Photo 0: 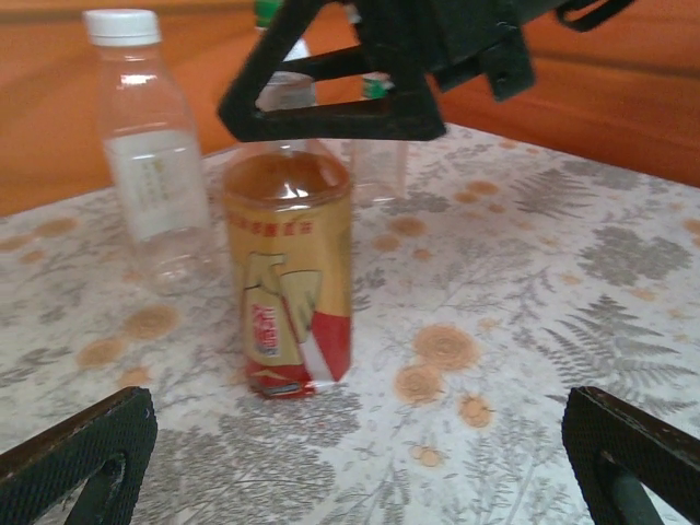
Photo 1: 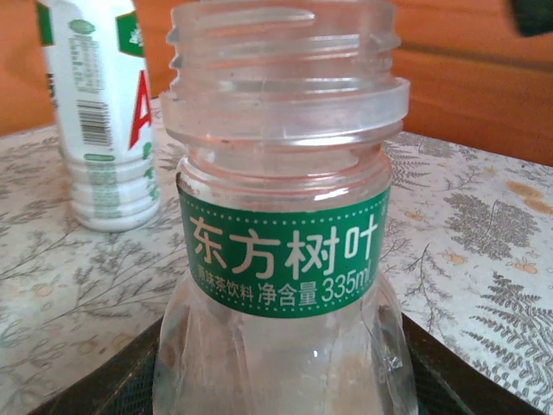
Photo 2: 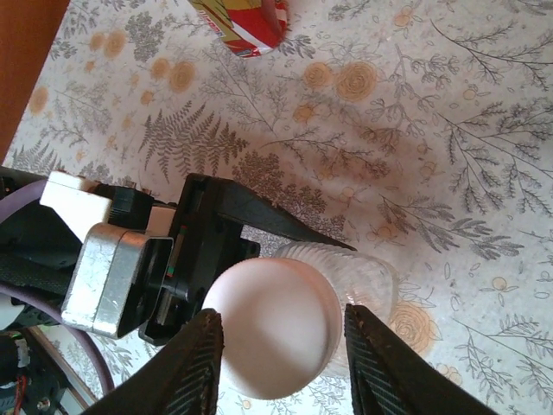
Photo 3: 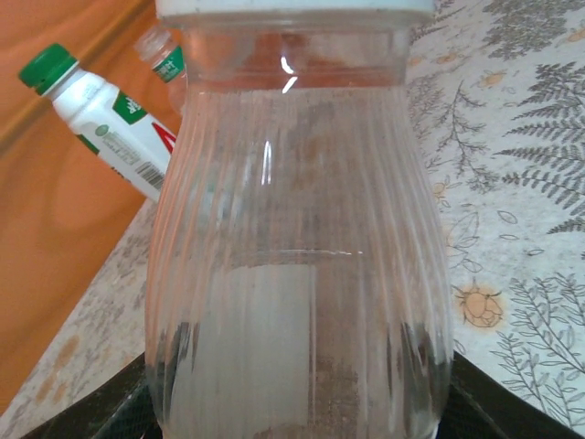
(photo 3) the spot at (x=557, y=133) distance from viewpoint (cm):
20.7
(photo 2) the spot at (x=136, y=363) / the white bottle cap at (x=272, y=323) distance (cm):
34.6
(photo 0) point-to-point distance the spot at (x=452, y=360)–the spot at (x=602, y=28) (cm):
56.0
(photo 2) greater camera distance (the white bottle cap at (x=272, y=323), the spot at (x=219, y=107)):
spot at (x=219, y=107)
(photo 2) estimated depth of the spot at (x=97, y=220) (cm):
14.1
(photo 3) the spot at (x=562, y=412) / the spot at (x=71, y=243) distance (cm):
57.1
